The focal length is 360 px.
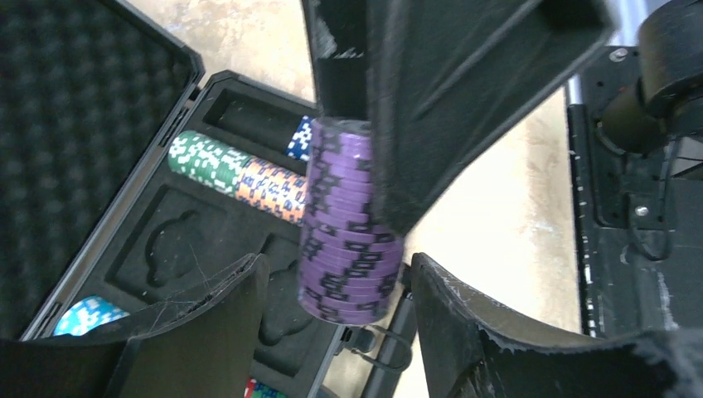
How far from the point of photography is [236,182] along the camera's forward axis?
28.4 cm

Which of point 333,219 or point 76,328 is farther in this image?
point 76,328

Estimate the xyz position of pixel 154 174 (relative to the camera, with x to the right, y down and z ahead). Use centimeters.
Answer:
(-17.4, -2.4, 30.5)

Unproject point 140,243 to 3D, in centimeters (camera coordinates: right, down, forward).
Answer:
(-18.3, 3.5, 30.0)

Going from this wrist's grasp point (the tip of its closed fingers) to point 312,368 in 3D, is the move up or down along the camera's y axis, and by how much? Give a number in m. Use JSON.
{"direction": "down", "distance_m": 0.096}

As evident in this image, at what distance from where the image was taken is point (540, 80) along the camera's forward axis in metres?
0.096

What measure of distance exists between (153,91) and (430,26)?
1.053 feet

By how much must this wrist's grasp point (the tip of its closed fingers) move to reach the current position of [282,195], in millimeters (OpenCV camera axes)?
(-50, -31, 130)

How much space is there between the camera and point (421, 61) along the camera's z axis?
88mm

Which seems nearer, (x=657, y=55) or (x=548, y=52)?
(x=548, y=52)

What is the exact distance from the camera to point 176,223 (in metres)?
0.312

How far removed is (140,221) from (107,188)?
1.70 inches

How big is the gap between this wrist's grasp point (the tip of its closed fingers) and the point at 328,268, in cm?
3.1

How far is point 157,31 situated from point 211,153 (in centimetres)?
12.7

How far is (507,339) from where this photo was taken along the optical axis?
6.4 cm

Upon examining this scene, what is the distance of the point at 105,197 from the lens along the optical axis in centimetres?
30.2

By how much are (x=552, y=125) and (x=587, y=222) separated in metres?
0.105

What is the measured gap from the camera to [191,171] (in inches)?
11.59

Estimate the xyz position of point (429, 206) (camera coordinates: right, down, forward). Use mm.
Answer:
(22, 1, 107)

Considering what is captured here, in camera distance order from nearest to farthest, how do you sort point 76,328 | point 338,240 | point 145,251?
point 338,240
point 76,328
point 145,251

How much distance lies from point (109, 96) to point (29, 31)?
2.59 inches

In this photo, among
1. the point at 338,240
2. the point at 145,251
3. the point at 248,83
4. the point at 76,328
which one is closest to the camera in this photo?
the point at 338,240

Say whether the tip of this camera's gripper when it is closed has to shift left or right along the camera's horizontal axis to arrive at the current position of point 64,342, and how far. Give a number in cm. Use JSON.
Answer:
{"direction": "left", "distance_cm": 3.7}

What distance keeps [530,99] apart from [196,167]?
0.264 metres

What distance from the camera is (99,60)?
30.3cm

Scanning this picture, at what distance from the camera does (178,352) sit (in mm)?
73

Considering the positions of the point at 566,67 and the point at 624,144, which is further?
the point at 624,144
